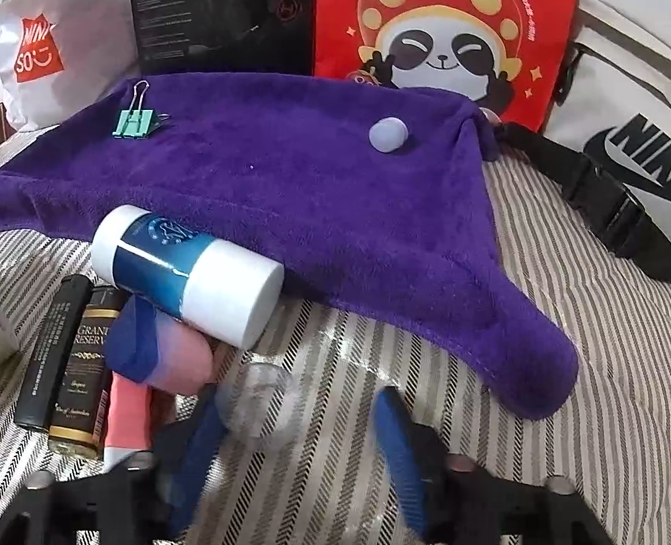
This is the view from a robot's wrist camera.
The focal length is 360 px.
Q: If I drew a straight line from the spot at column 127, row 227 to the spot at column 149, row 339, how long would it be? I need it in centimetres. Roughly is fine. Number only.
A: 5
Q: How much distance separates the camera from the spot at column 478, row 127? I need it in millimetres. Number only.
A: 246
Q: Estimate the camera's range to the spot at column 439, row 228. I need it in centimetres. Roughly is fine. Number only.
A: 19
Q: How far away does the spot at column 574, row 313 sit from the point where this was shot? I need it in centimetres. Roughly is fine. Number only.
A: 16
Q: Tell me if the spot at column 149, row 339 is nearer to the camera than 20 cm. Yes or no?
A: yes
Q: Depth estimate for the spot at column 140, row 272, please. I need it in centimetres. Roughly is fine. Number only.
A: 12
